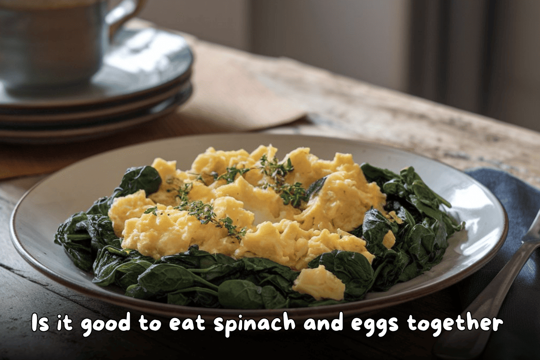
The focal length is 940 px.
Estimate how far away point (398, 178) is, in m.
0.537
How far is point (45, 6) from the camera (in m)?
0.649
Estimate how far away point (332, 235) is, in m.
0.472
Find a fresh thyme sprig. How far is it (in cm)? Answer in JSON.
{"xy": [231, 173], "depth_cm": 52.8}
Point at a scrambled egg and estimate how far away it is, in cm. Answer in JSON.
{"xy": [253, 210], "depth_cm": 50.4}
